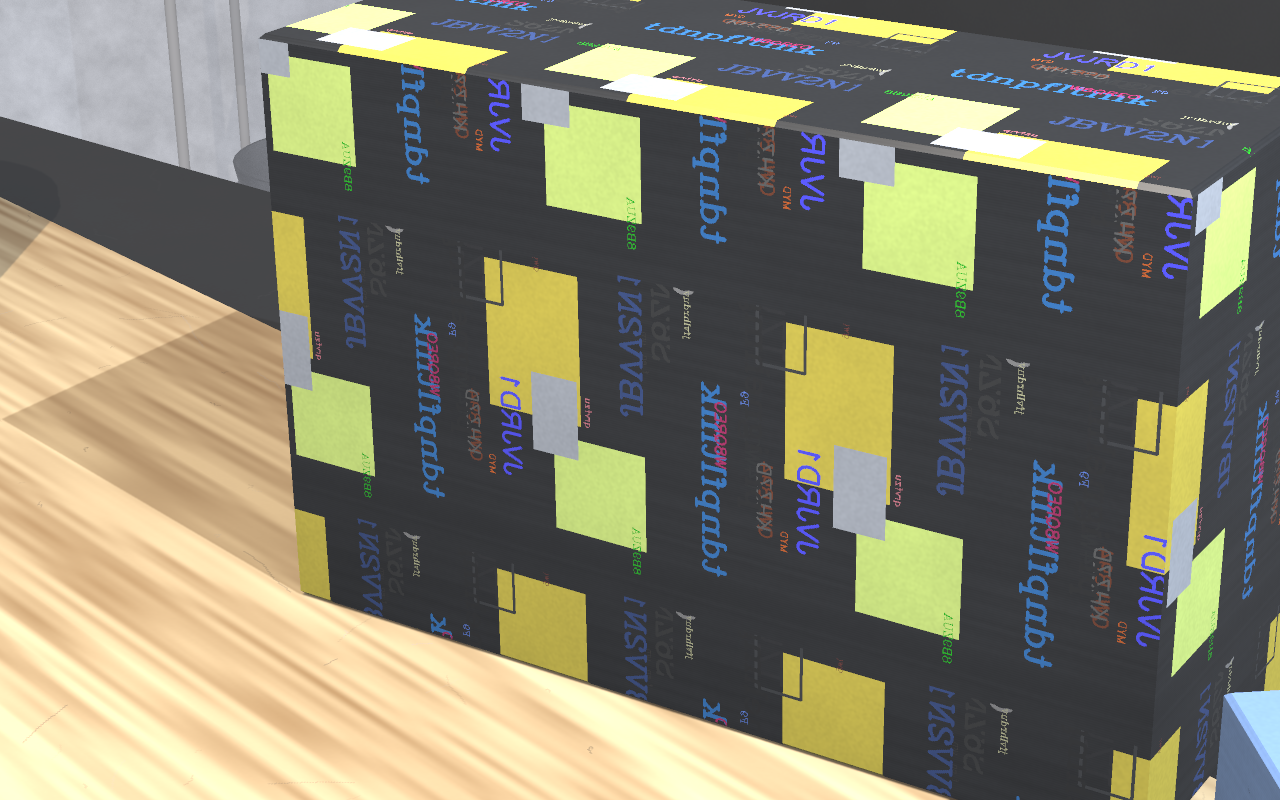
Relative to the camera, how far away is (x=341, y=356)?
0.428 metres

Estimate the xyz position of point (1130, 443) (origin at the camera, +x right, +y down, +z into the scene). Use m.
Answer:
(0.068, 0.006, 0.348)

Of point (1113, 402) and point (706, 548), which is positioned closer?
point (1113, 402)

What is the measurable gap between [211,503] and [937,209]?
0.192m

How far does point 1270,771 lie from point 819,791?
9.4cm

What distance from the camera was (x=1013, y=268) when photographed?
349 millimetres

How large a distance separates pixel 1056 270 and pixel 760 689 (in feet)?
0.306

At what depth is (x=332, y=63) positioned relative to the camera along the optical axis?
406 mm

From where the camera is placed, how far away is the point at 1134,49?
2.566 ft

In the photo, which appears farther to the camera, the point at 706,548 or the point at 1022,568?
the point at 706,548

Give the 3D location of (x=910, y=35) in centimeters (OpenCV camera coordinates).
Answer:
(4.4, -5.9, 40.6)

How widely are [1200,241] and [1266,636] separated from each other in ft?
0.301

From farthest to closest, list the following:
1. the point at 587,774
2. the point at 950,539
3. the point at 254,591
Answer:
1. the point at 254,591
2. the point at 587,774
3. the point at 950,539

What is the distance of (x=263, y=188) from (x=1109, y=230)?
209.1 centimetres

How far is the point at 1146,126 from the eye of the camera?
358mm

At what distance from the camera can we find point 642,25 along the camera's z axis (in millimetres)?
414

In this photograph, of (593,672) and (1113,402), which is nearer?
(1113,402)

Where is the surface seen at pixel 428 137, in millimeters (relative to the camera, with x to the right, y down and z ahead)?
(-34, -42, 400)

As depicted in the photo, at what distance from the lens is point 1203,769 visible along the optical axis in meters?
0.387

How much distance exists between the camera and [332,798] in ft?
1.281

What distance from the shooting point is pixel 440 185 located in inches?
15.83

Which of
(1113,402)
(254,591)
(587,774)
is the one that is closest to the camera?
(1113,402)

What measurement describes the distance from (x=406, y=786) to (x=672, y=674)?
48mm
